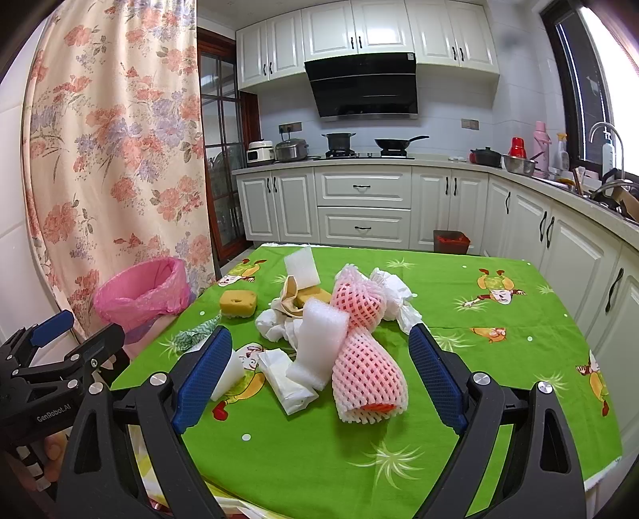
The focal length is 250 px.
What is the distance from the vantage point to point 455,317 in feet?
1.22

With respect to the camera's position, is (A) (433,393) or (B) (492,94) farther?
(B) (492,94)

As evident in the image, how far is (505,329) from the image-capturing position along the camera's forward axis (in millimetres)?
318

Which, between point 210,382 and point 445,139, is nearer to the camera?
point 210,382

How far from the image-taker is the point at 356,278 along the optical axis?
1.038 feet

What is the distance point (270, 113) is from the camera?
222.8 cm

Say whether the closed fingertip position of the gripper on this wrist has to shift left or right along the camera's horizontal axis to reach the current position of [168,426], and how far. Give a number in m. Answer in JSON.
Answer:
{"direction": "left", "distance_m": 0.046}

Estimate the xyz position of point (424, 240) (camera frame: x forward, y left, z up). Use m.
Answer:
(1.759, -0.787, 0.181)

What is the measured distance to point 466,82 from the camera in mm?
1462

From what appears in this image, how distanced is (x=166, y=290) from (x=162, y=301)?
0.02m

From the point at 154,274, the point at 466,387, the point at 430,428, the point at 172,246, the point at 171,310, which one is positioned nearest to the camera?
the point at 466,387

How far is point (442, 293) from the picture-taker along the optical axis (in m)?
0.44

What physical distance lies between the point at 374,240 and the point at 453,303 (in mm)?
1526

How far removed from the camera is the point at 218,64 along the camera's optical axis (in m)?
1.69

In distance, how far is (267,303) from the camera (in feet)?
1.53

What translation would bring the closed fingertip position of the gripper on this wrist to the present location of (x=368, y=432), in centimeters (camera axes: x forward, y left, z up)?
(9.2, -5.1, -15.0)

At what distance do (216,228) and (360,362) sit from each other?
7.088 ft

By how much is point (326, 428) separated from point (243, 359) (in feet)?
0.54

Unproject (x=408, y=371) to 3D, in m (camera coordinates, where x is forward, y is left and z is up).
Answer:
(0.291, -0.117, -0.143)

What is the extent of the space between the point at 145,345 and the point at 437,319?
54.2cm

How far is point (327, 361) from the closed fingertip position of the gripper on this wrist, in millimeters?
166

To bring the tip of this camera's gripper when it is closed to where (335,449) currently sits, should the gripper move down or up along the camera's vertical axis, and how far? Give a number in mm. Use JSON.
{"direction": "down", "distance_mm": 161}

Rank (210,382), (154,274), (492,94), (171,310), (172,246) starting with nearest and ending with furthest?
(210,382) → (171,310) → (154,274) → (172,246) → (492,94)

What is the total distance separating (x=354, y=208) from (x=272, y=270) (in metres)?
1.38

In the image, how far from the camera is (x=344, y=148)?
6.167 ft

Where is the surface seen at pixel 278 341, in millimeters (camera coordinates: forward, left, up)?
(369, 66, -121)

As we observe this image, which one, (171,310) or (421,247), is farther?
(421,247)
